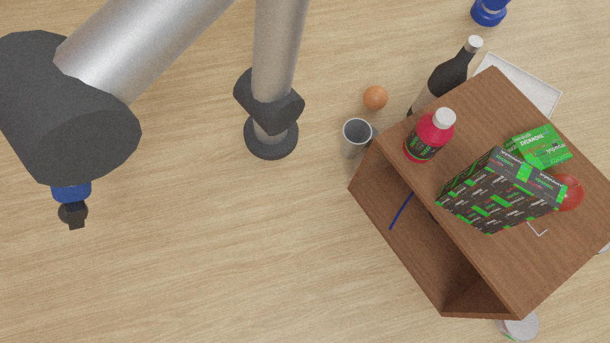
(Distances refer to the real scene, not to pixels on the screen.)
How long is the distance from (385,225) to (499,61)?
0.631 metres

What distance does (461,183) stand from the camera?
50.1 centimetres

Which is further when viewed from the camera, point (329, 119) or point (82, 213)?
point (329, 119)

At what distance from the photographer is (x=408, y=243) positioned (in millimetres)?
842

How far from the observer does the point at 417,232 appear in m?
0.853

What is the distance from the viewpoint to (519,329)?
0.766 metres

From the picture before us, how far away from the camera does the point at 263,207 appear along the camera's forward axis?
864 millimetres

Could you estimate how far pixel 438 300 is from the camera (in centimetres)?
80.0

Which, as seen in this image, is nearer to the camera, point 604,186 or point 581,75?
point 604,186

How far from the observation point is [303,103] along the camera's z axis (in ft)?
2.495

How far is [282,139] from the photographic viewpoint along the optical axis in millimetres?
884

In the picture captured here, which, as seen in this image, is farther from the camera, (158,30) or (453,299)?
(453,299)

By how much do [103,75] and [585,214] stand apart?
28.69 inches

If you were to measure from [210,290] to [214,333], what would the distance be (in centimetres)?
8.8

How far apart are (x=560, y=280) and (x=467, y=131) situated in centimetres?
27.7

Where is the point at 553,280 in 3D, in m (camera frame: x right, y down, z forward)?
(0.386, 0.169, 0.557)

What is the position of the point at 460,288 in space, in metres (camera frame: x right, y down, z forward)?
(0.353, 0.265, 0.812)

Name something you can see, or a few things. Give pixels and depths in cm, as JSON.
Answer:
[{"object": "bottle", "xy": [429, 135], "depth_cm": 53.9}, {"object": "ball", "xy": [375, 97], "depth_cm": 92.3}, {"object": "box", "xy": [539, 147], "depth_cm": 61.0}, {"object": "cup", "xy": [355, 135], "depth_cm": 89.9}]
